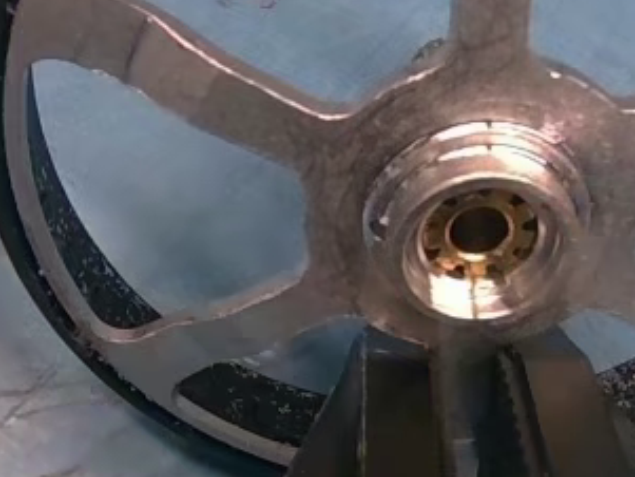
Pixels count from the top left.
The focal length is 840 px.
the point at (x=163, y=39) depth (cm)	7.4
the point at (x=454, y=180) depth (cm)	7.3
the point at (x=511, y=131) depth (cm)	7.4
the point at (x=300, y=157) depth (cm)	7.7
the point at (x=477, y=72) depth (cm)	7.2
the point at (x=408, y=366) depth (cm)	8.0
